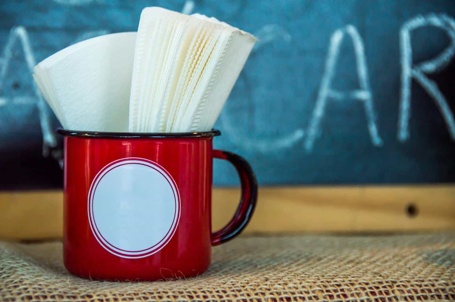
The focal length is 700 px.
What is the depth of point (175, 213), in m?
0.390
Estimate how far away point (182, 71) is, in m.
0.383
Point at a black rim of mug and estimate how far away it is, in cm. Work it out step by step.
Pixel: (138, 135)
Edges: (58, 132), (220, 135)
Size in pixels = sqrt((220 - 58)^2 + (135 - 132)^2) = 162 px
Real size ≈ 9.0 cm
Depth = focal length * real size / size in pixels = 700 * 9.0 / 162 = 38.9 cm
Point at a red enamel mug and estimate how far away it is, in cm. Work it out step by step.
Pixel: (144, 204)
Edges: (64, 211), (256, 194)
Size in pixels = sqrt((256 - 64)^2 + (211 - 194)^2) = 193 px
Real size ≈ 10.8 cm
Depth = focal length * real size / size in pixels = 700 * 10.8 / 193 = 39.2 cm
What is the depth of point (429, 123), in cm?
56.4
